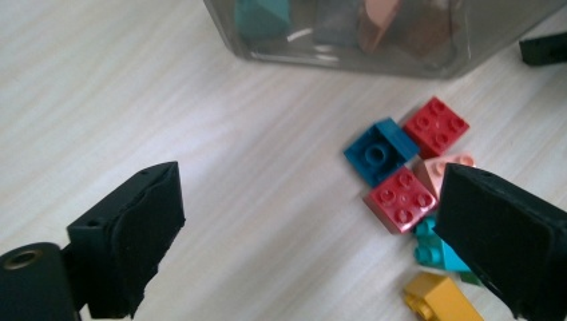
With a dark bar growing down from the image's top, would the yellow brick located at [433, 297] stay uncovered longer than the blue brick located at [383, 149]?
Yes
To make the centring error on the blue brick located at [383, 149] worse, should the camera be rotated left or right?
Left
